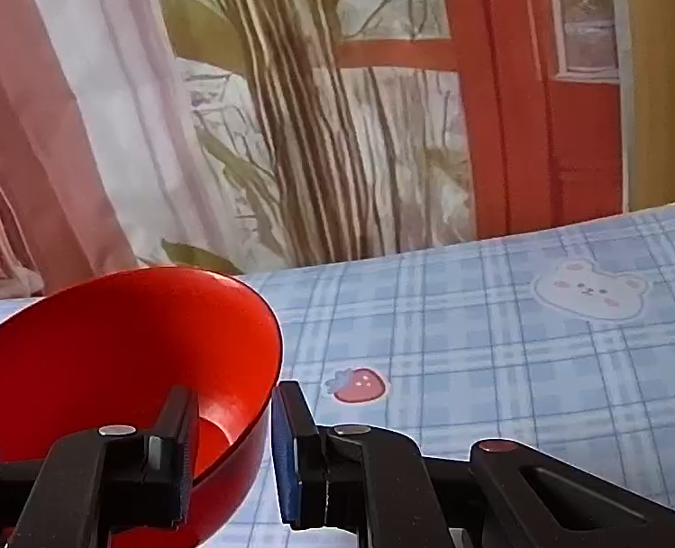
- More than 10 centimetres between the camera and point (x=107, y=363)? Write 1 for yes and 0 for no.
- 1
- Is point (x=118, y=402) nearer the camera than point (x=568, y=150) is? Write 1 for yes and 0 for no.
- 1
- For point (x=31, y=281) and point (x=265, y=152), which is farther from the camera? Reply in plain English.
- Given point (x=31, y=281) and point (x=265, y=152), the farther one from the lens is point (x=31, y=281).
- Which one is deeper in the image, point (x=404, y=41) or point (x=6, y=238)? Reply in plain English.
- For point (x=6, y=238) versus point (x=404, y=41), the deeper object is point (x=6, y=238).
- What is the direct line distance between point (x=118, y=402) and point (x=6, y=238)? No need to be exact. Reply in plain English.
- distance from point (x=118, y=402) to point (x=6, y=238) is roughly 47 centimetres
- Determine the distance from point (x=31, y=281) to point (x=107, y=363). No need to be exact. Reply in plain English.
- Between point (x=31, y=281) and point (x=107, y=363), the distance is 47 centimetres.
